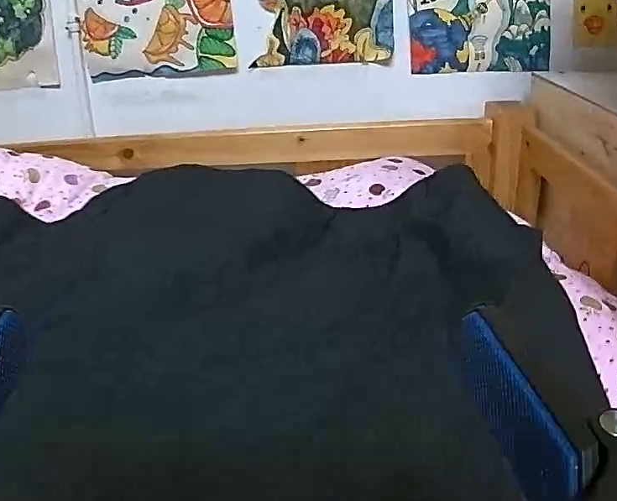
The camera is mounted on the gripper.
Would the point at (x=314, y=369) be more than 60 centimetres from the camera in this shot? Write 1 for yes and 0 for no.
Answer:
0
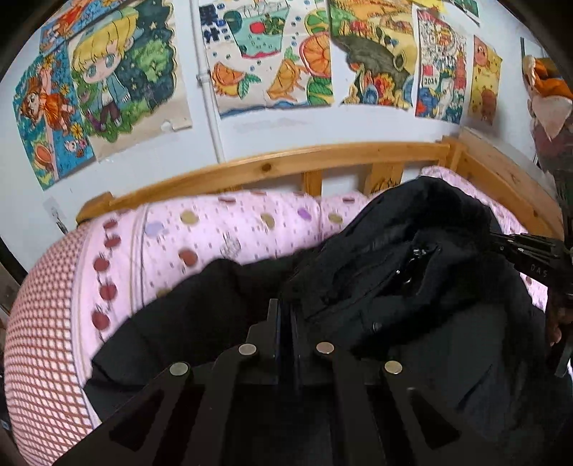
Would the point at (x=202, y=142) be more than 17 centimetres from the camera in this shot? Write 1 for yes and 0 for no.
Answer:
1
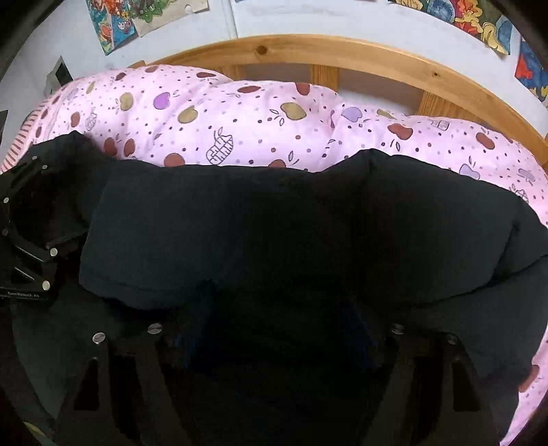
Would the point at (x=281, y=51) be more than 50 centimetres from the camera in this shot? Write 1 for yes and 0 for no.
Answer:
0
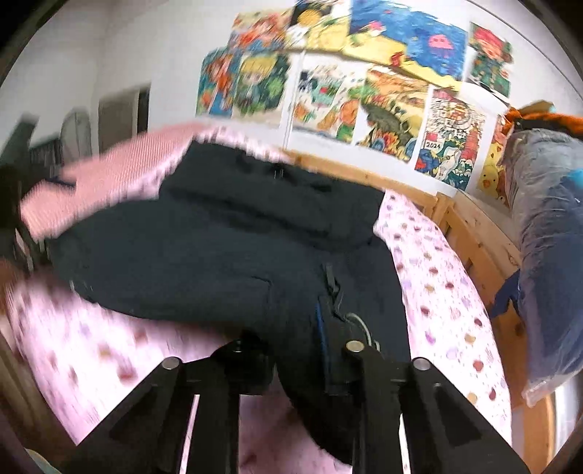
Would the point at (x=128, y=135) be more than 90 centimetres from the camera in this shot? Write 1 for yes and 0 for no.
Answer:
1
